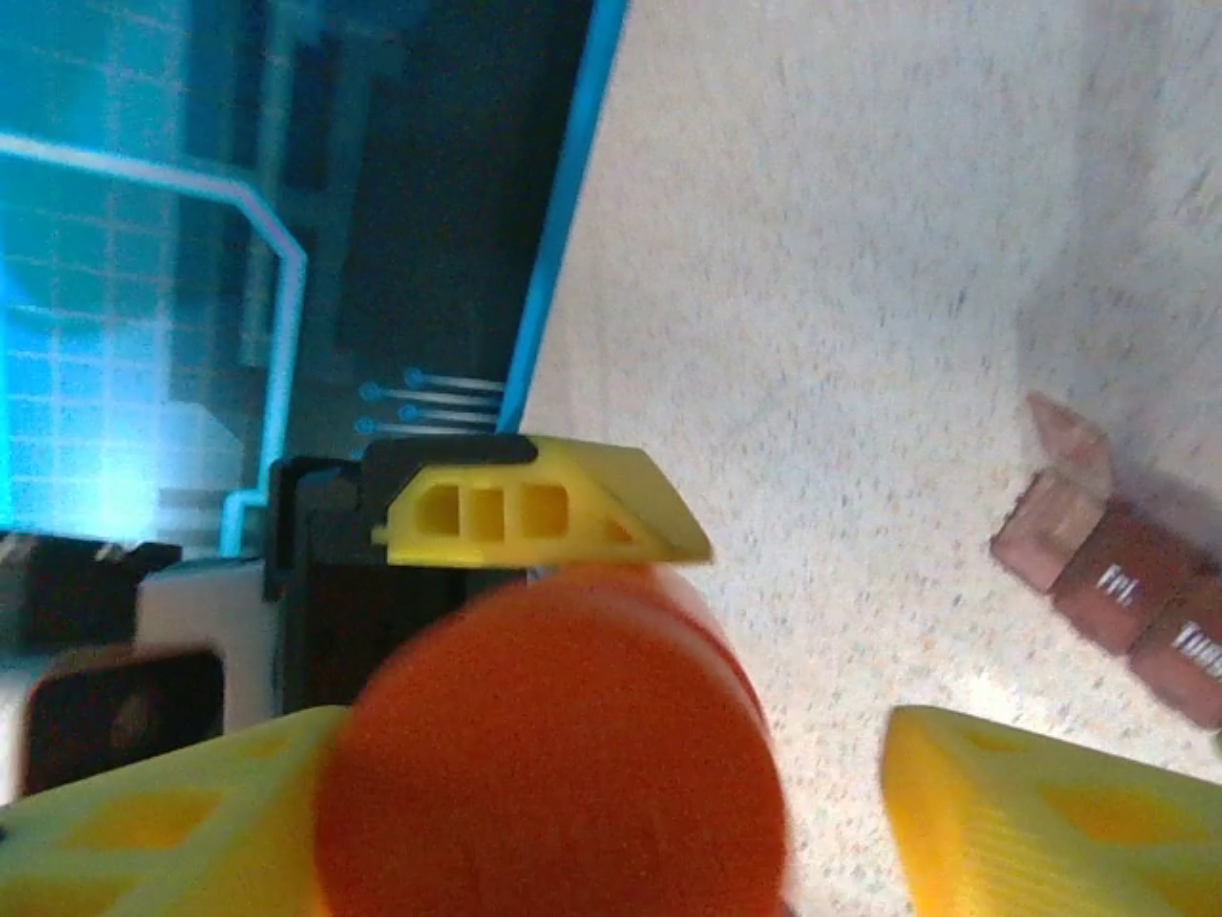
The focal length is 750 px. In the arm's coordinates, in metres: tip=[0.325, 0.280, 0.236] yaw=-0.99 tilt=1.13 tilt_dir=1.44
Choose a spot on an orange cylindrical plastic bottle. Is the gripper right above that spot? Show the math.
Orange cylindrical plastic bottle: pixel (558, 753)
Going straight down, the gripper lands at: (624, 743)
Offset right in the picture ≈ 0.014 m (measured parallel to the ground, though from here the point appears left of the landing spot)
Offset up in the picture ≈ 0.004 m
Picture right, in the arm's axes = (cos(yaw), sin(yaw)) = (cos(-0.99), sin(-0.99)) = (0.549, -0.836)
Picture up, in the arm's axes = (-sin(yaw), cos(yaw)) = (0.836, 0.549)
Move = offset right × picture right + offset up × picture up = 0.014 × (0.549, -0.836) + 0.004 × (0.836, 0.549) = (0.011, -0.010) m
Target = tip + move = (0.325, 0.280) + (0.011, -0.010) = (0.336, 0.270) m
Length of the move = √(0.011² + (-0.010)²) = 0.015 m
Lined up (within 0.02 m)? 0.015 < 0.02, so yes
